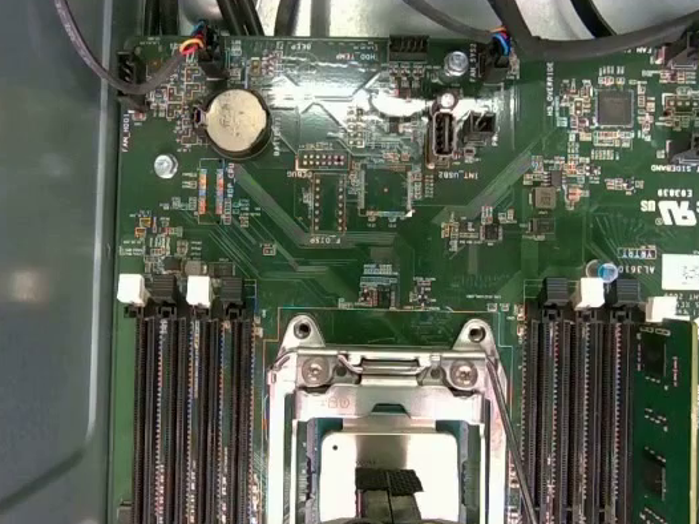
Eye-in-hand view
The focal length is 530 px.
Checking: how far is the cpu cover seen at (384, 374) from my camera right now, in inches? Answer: 6.5
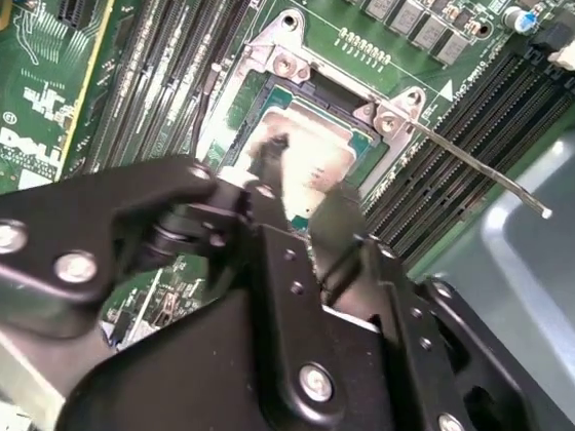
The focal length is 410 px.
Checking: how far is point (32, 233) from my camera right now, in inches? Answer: 2.6
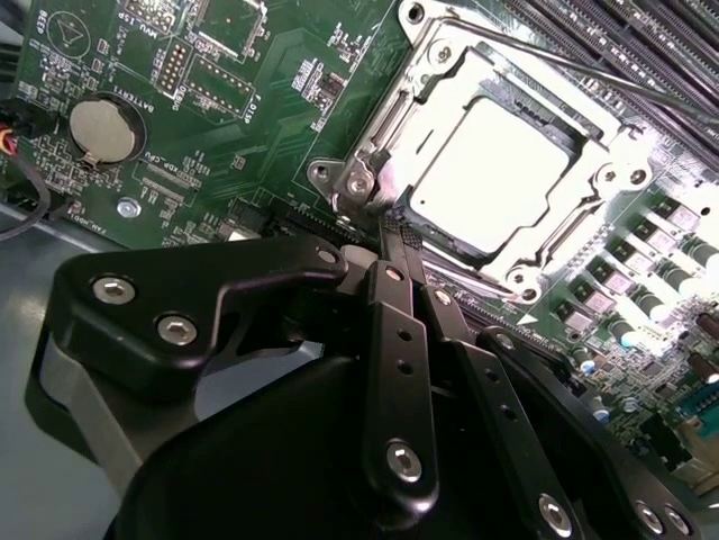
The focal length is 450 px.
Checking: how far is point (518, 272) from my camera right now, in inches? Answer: 6.5
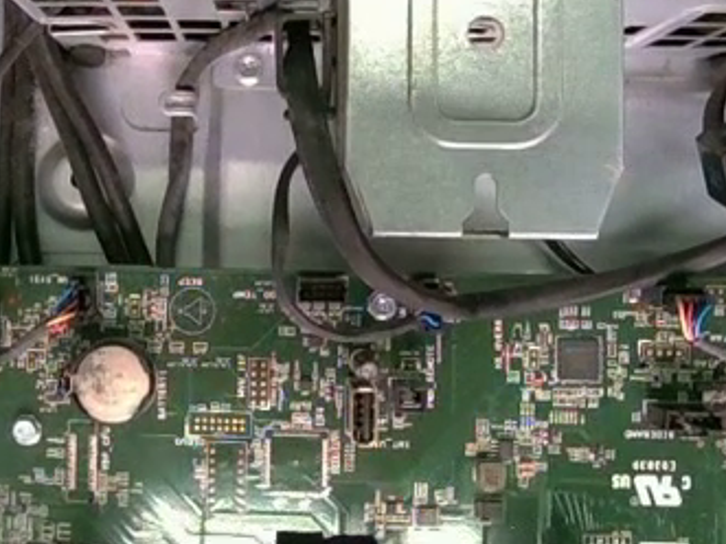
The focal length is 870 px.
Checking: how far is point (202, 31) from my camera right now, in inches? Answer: 8.7
